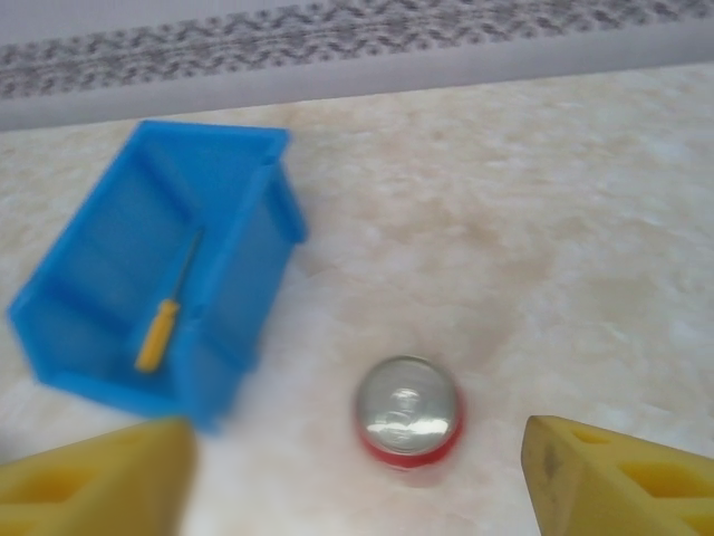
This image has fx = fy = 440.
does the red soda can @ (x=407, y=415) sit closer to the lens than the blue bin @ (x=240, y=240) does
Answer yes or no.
Yes.
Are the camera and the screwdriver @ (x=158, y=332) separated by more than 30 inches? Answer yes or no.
No.
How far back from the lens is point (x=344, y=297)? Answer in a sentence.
The range from the camera to point (x=344, y=297) is 16.0 inches.
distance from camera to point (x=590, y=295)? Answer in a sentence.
From where the picture was taken, point (x=590, y=295) is about 14.6 inches away.
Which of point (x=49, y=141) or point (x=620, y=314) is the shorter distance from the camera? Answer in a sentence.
Between point (x=620, y=314) and point (x=49, y=141), the nearer to the camera turns out to be point (x=620, y=314).
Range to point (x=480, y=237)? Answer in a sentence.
Seen from the camera, point (x=480, y=237) lies at a depth of 16.4 inches.
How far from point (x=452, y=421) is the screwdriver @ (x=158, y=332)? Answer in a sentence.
The distance from the screwdriver @ (x=158, y=332) to point (x=452, y=421) is 11.2 inches.
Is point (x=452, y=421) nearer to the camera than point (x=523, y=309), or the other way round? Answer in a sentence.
The nearer to the camera, of point (x=523, y=309) and point (x=452, y=421), is point (x=452, y=421).
